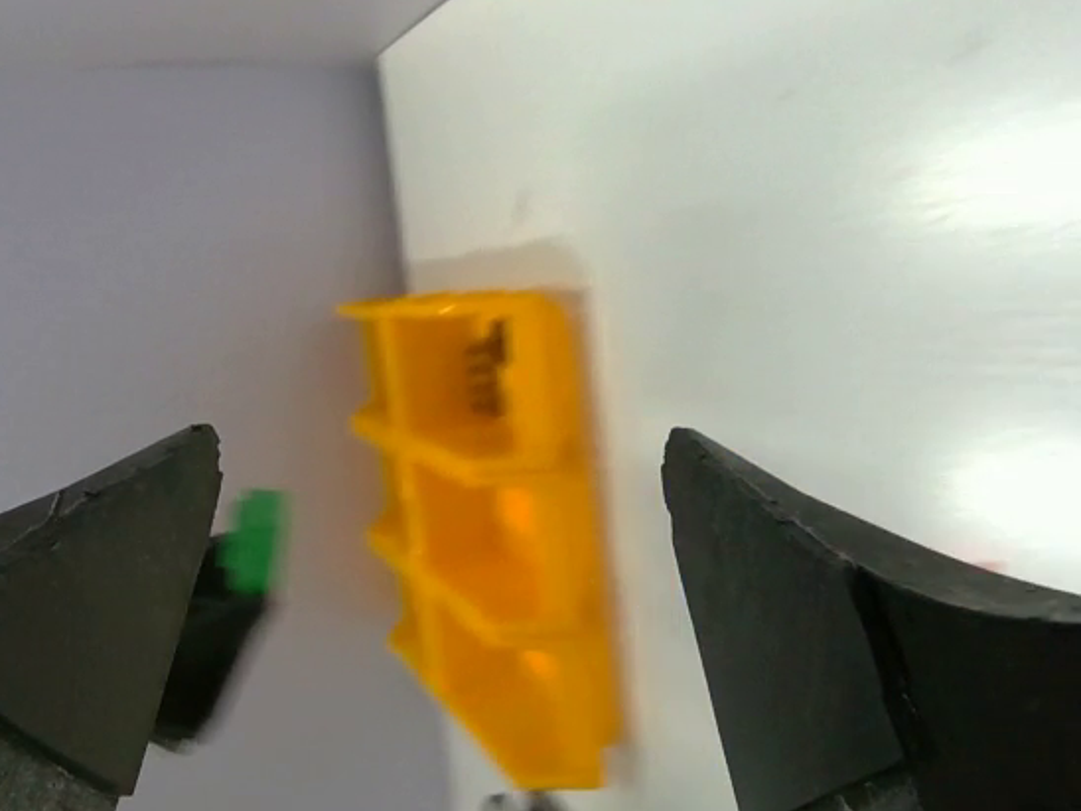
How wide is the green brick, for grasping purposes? Side to side, the width of the green brick is about 1.2 inches.
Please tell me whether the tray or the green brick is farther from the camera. Of the pair the tray and the green brick, the one farther out is the tray.
